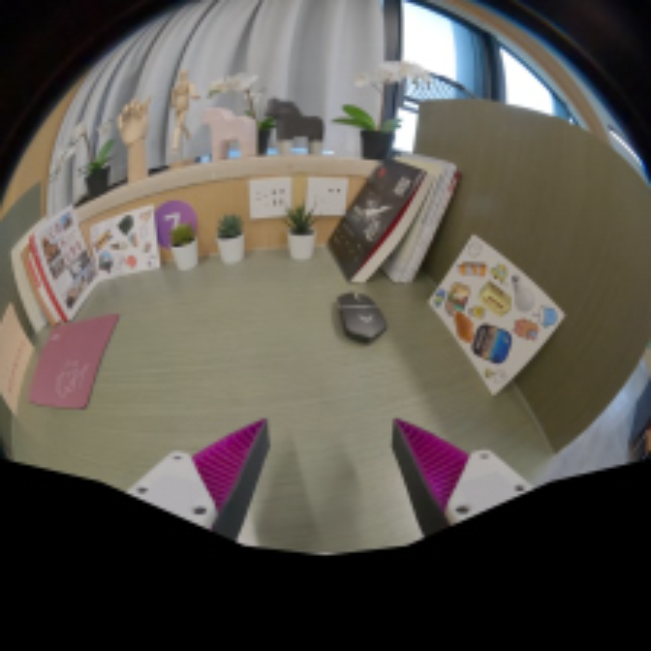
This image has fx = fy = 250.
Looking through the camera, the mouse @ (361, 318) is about 0.343 m away.
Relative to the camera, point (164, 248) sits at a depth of 0.480 m.
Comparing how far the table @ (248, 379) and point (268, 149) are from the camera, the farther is point (268, 149).
